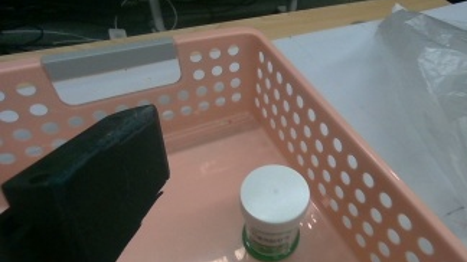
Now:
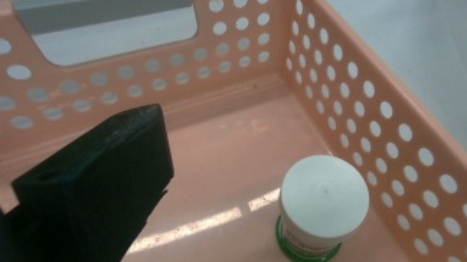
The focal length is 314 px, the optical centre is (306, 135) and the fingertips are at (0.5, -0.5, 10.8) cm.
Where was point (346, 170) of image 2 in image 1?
[291, 174]
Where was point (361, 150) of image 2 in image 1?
[312, 166]
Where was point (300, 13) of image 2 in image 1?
[262, 62]
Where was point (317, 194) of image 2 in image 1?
[268, 193]
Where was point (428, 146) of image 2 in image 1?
[353, 153]
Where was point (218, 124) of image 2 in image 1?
[198, 152]
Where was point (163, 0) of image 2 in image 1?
[154, 54]
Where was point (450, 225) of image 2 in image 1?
[374, 214]
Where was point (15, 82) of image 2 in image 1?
[33, 118]
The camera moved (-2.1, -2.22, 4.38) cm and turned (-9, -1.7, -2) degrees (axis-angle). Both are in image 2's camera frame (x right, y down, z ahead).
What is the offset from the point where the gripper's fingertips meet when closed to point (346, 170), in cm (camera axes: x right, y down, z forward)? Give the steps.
In image 1: (291, 174)
Lens distortion: small
Without the rotation = (291, 174) rotated by (9, 1.7, 2) degrees = (300, 124)
Shift in x = 300 - 346 = -46 px
Pixels from centre = 300 - 306 = -6 px
Depth = (focal length * move right - pixels from centre * move ahead) / shift = (314 * (-2.1) - (-6) * 4.38) / (-46) = (-659.4 - (-26.28)) / (-46) = -633.12 / (-46) = 13.8 cm
Right of the camera = (x - centre x) * depth / focal length = (346 - 306) * 13.8 / 314 = 1.8 cm
Down from the camera = (y - centre y) * depth / focal length = (170 - 135) * 13.8 / 314 = 1.5 cm
From the fingertips = (right, down, depth) - fingertips = (1.8, 1.5, 13.8) - (0.5, -0.5, 10.8) = (1.3, 2.0, 3.0) cm
Between the fingers? no
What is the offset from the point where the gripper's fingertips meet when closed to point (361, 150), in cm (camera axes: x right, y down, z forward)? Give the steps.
In image 1: (312, 166)
Lens distortion: small
Without the rotation = (312, 166) rotated by (9, 1.7, 2) degrees = (321, 117)
Shift in x = 321 - 361 = -40 px
Pixels from centre = 321 - 306 = 15 px
Depth = (focal length * move right - pixels from centre * move ahead) / shift = (314 * (-2.1) - 15 * 4.38) / (-40) = (-659.4 - 65.7) / (-40) = -725.1 / (-40) = 18.1 cm
Right of the camera = (x - centre x) * depth / focal length = (361 - 306) * 18.1 / 314 = 3.2 cm
Down from the camera = (y - centre y) * depth / focal length = (150 - 135) * 18.1 / 314 = 0.9 cm
From the fingertips = (right, down, depth) - fingertips = (3.2, 0.9, 18.1) - (0.5, -0.5, 10.8) = (2.7, 1.4, 7.3) cm
Between the fingers? no
